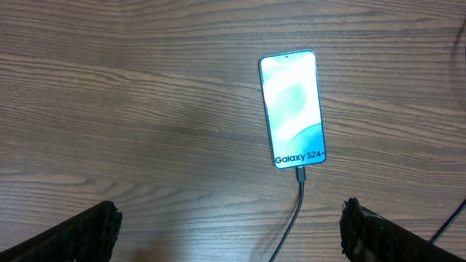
The approach depth from the fingertips to the phone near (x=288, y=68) is about 25.3 centimeters.
The lateral and vertical move bringing the gripper in line with the phone is 7.4 centimeters right and 0.8 centimeters up.
